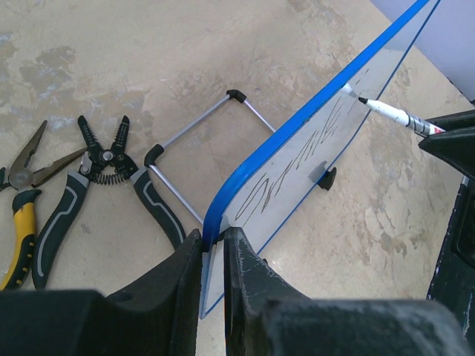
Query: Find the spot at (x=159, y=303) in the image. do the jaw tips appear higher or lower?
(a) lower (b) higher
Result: b
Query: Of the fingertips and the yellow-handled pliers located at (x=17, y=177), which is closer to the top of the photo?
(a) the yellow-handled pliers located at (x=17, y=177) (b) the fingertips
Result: a
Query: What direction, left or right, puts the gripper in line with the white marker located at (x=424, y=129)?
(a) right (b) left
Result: a
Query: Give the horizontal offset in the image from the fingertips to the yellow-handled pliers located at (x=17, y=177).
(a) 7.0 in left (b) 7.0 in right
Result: a
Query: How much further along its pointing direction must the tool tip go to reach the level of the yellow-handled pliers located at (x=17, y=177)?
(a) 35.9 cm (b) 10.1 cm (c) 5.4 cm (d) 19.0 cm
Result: b
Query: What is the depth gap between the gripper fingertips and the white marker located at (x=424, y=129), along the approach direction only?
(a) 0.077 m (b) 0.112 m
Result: b
